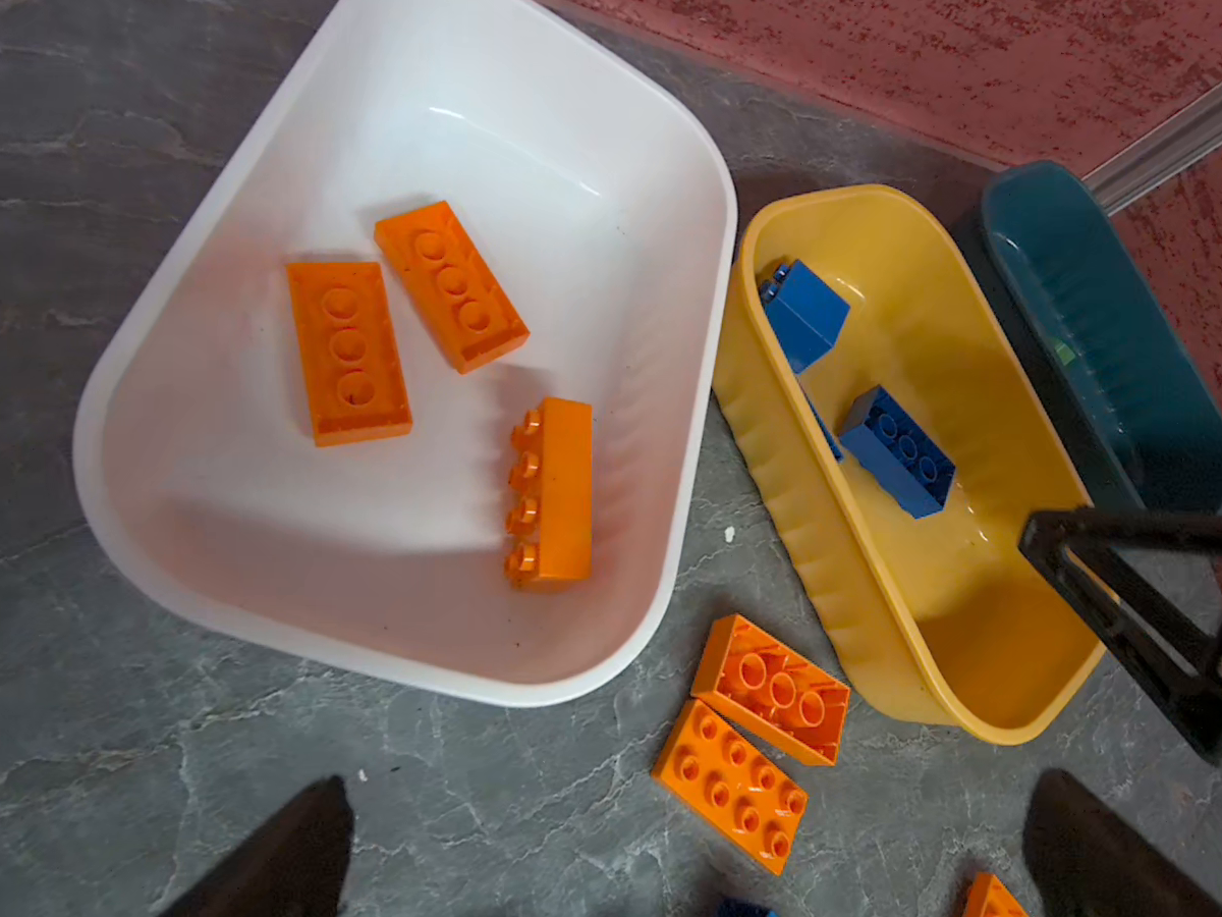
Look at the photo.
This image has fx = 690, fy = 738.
Question: If the white container located at (332, 555) were pushed sideways toward the image's nearest edge, would it go left or right?
Answer: left

Question: Which side of the blue brick located at (882, 436) is the midpoint between the orange brick located at (467, 313) and the blue brick located at (882, 436), right or left?
Answer: left

Question: If a camera's view just spans the orange brick located at (467, 313), would the white container located at (332, 555) at that same distance fit inside it too?
Answer: no

Question: If you listed the objects in the order a Hebrew reader scans a line, which comes last, the orange brick located at (467, 313) or the blue brick located at (882, 436)?
Answer: the orange brick

Question: Which would you need a bigger bag to carry, the white container located at (332, 555) or the orange brick located at (467, 313)?
Answer: the white container

